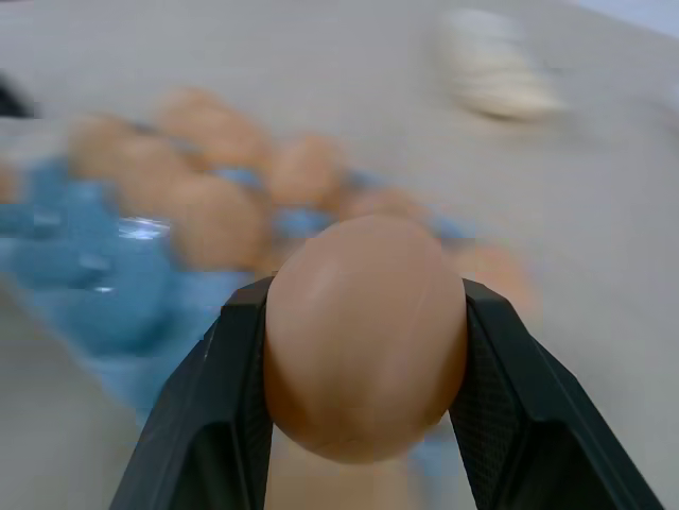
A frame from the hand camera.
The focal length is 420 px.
I need to know if the spot at column 69, row 248 is closer than 3 in to the camera. (yes/no) Answer: No
Of the two, the spot at column 546, row 367 and the spot at column 328, row 146, which one is farther back? Answer: The spot at column 328, row 146
What's the straight distance from the spot at column 307, row 279 over to the spot at column 102, row 284? Answer: 5.3 in
Please report the distance between the lens and the spot at column 307, row 279. Answer: 2.8 in
More than 4 in between the camera and the spot at column 477, row 478? (yes/no) Answer: No
Can you tell how far the spot at column 102, row 284 is from the camera? Answer: 6.8 in
